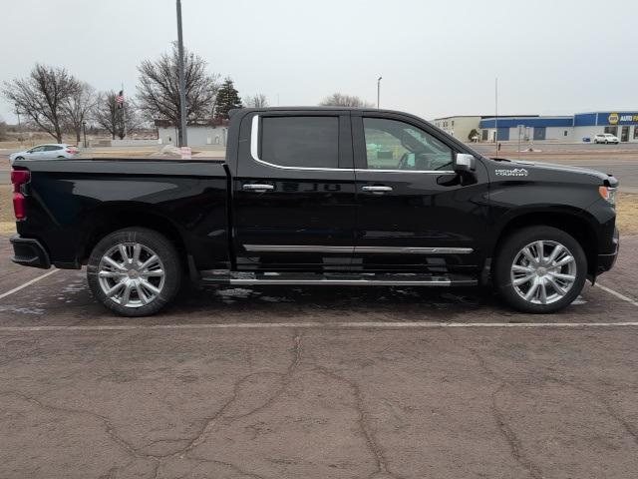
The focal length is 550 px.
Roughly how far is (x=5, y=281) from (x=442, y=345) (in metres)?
5.27

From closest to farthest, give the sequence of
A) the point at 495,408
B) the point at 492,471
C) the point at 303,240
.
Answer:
the point at 492,471 < the point at 495,408 < the point at 303,240

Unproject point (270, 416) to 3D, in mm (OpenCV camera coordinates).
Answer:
(-292, 1070, 3297)

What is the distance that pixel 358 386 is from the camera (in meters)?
3.71

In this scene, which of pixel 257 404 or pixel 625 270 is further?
pixel 625 270

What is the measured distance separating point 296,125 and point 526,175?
7.18ft

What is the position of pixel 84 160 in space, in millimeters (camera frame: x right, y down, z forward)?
(-2242, -757, 5207)

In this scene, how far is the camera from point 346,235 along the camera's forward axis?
5020 millimetres

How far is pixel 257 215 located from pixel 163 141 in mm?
59584

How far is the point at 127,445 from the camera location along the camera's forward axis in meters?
2.99

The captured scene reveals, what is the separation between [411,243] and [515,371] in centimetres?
154

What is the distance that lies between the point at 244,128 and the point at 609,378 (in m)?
3.63

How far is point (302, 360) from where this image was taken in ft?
13.6

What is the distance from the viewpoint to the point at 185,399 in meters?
3.53

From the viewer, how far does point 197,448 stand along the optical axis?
2955 millimetres

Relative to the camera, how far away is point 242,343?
4.51m

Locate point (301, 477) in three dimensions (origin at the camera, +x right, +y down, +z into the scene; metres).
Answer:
(-0.09, 1.18, 2.71)

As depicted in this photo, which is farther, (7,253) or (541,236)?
(7,253)

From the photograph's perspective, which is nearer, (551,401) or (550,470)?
(550,470)

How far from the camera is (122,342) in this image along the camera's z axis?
15.0 ft

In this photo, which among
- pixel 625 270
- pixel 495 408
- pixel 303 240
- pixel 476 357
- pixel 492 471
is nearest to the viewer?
pixel 492 471

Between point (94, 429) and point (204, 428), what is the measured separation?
0.64 m

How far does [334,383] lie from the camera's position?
3760 millimetres
